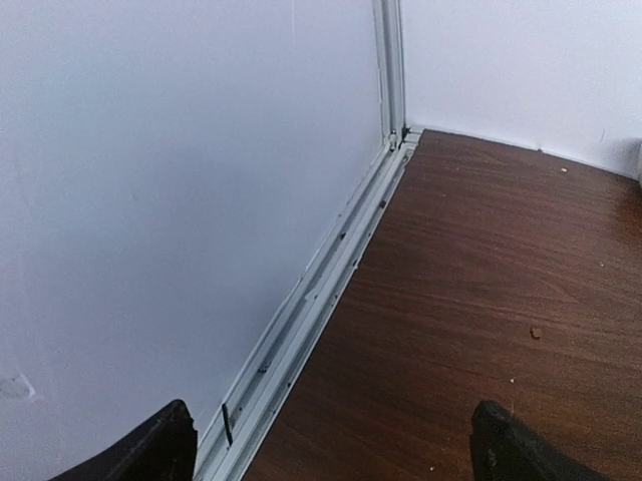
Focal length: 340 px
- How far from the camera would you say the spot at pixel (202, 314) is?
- Approximately 220 millimeters
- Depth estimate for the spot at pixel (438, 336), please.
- Approximately 244 millimeters
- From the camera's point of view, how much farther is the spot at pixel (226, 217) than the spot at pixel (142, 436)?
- Approximately 155 millimeters
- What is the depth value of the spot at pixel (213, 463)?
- Approximately 206 millimeters
